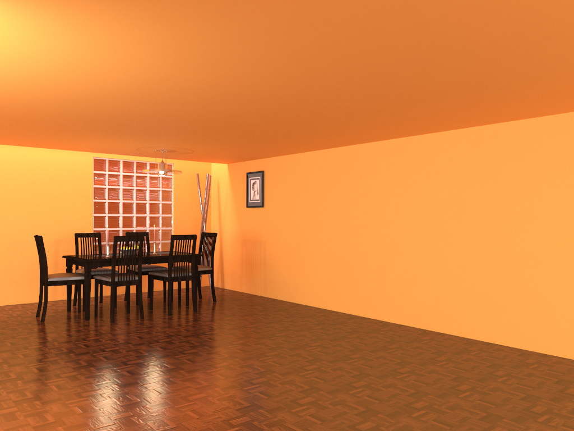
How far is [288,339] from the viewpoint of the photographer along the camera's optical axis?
3972mm

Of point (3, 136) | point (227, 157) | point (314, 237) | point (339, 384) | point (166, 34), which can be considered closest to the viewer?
point (166, 34)

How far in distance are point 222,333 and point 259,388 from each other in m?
1.42

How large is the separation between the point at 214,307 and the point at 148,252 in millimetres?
998

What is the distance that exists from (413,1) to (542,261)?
2.59 m

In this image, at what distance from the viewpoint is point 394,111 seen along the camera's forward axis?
11.4ft

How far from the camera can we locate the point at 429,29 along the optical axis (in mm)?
1962

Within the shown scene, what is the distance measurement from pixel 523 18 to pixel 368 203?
3.09 metres

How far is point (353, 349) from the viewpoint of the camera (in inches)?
145

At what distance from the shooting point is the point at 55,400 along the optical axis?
2633mm

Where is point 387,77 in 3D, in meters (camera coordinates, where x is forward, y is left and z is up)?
(2.63, -0.53, 0.73)

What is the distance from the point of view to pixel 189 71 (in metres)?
2.54

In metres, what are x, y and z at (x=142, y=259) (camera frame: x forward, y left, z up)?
(5.04, 1.46, -0.45)

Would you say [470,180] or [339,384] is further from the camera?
[470,180]

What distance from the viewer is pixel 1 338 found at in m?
3.98

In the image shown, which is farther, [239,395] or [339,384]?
[339,384]

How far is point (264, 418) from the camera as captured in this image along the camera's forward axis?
2407 mm

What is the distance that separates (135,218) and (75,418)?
14.0ft

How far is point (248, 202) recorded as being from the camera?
6423 millimetres

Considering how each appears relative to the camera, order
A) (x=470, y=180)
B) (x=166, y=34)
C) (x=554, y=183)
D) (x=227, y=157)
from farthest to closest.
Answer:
(x=227, y=157)
(x=470, y=180)
(x=554, y=183)
(x=166, y=34)

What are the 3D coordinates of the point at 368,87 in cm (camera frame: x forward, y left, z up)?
(284, -47, 73)

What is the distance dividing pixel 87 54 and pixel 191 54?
1.56ft

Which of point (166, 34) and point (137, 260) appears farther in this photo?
point (137, 260)
